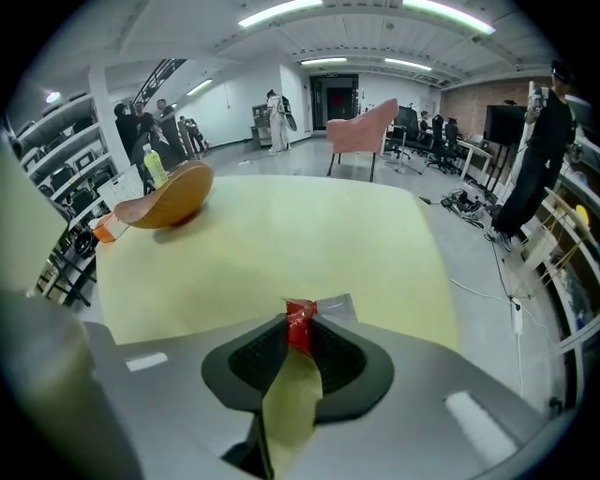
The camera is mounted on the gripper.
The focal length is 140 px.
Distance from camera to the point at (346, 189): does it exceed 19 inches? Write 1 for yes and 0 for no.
0
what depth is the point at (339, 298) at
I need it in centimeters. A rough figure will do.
Roughly 12 centimeters
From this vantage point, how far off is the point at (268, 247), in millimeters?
Roughly 174 millimeters
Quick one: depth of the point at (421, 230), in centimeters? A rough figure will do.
Roughly 18 centimeters
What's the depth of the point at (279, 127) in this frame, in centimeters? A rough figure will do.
Roughly 268 centimeters
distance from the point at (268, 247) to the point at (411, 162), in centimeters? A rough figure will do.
Roughly 331 centimeters
